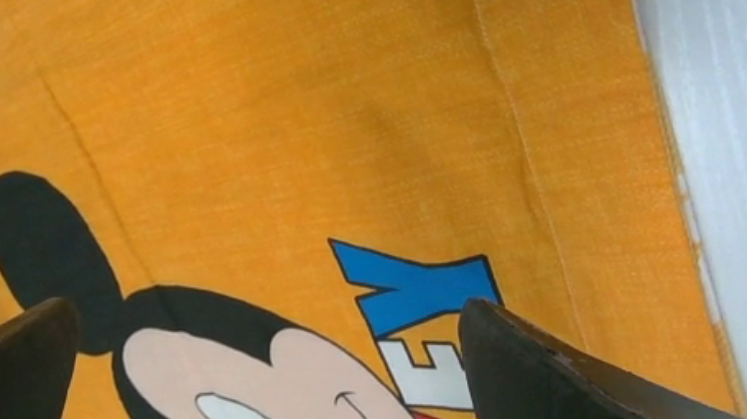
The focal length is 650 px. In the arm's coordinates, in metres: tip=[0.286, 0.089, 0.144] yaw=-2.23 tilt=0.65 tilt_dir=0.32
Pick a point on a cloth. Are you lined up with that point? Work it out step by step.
Cloth: pixel (277, 89)
Where the gripper would land, going straight down: (451, 129)
Error right in the image ≈ -0.077 m
Error up in the image ≈ 0.001 m
Image right, in the arm's axes = (cos(yaw), sin(yaw)) = (cos(-2.23), sin(-2.23)) = (-0.612, -0.790)
Image up, in the arm's axes = (-sin(yaw), cos(yaw)) = (0.790, -0.612)
Move = error right × image right + error up × image up = -0.077 × (-0.612, -0.790) + 0.001 × (0.790, -0.612) = (0.048, 0.060) m
Goal = tip + move = (0.286, 0.089) + (0.048, 0.060) = (0.334, 0.149) m
Distance to move = √(0.048² + 0.060²) = 0.077 m
Lined up (within 0.02 m)? 0.077 ≥ 0.02, so no
